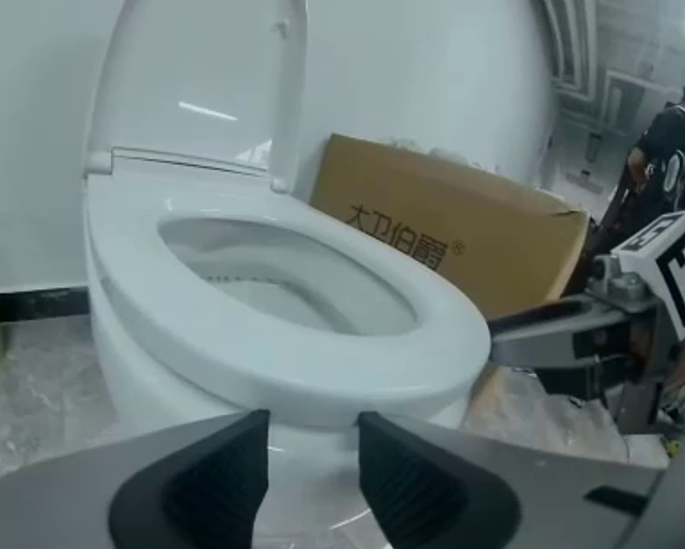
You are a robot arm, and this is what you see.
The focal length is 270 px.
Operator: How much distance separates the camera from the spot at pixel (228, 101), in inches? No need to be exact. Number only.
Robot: 17
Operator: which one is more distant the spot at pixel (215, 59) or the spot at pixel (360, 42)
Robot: spot at pixel (360, 42)
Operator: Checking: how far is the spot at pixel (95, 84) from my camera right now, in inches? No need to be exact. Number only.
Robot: 10
